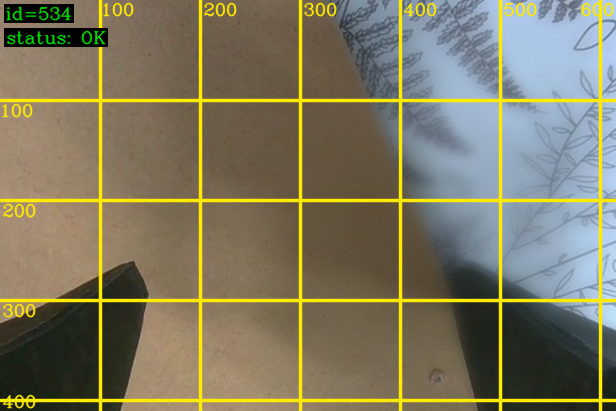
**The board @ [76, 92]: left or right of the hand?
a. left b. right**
a

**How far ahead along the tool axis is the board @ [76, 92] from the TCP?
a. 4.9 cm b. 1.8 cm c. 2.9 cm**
a

